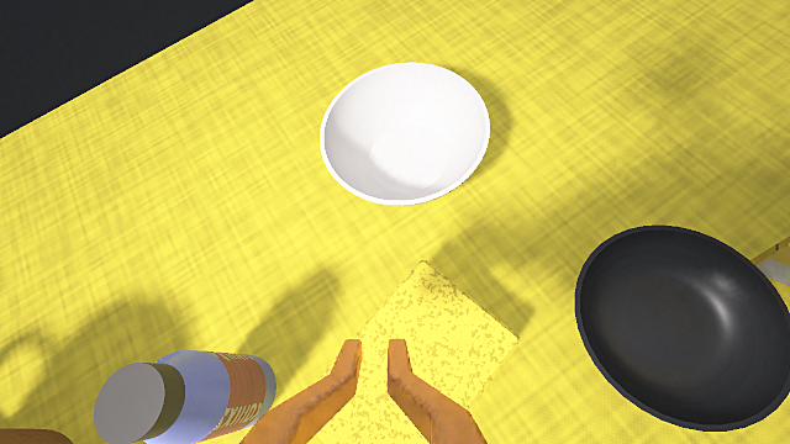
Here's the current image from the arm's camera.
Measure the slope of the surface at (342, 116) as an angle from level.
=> 63 deg
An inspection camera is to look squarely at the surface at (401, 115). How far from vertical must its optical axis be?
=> 49 deg
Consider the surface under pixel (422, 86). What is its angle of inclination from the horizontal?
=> 59 deg
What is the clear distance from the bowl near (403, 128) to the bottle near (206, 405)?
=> 11.6 centimetres
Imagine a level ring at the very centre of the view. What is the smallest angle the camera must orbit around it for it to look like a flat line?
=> 67 deg
